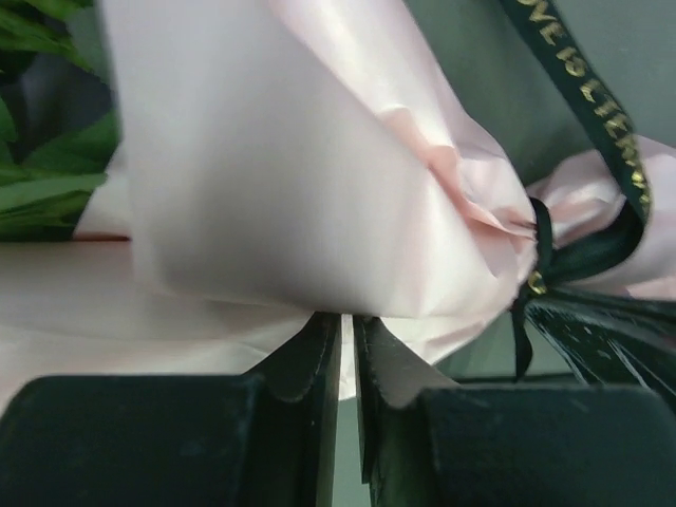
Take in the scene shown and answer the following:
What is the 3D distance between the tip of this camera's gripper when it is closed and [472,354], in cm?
11.4

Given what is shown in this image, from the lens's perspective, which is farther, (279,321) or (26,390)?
(279,321)

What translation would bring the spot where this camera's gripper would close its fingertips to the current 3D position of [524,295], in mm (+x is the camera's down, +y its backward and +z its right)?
(-1, -32, 79)

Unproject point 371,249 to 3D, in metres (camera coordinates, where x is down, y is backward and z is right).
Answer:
(-0.001, -0.121, 0.008)

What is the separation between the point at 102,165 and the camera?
0.413 feet

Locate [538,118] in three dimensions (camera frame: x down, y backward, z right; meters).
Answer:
(-0.068, -0.205, 0.097)

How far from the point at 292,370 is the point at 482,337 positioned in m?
0.172

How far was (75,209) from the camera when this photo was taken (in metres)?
0.126

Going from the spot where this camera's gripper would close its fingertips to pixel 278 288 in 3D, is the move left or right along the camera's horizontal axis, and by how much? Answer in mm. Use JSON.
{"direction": "left", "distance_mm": 20}

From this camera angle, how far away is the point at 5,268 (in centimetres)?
12.0

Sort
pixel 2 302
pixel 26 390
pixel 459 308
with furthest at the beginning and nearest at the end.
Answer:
pixel 459 308, pixel 2 302, pixel 26 390

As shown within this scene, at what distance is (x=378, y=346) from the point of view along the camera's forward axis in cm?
9.7

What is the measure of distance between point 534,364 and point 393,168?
0.198m

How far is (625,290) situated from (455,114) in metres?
0.111

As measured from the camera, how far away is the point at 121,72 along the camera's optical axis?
0.117m

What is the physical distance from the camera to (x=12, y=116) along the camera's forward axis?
0.119 m

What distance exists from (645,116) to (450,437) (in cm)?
28.3

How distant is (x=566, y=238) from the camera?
0.579ft

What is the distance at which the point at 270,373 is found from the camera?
3.18 inches

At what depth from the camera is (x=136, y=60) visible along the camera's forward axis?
11.6 centimetres

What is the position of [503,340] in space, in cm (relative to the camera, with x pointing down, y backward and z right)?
(5.0, -23.8, 9.3)

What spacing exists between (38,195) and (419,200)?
112mm

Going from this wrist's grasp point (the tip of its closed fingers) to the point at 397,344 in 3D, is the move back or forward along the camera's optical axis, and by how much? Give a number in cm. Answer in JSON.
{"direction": "back", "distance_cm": 5.2}

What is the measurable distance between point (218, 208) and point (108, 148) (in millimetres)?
40

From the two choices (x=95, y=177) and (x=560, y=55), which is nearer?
(x=95, y=177)

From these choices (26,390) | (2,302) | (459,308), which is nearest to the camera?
(26,390)
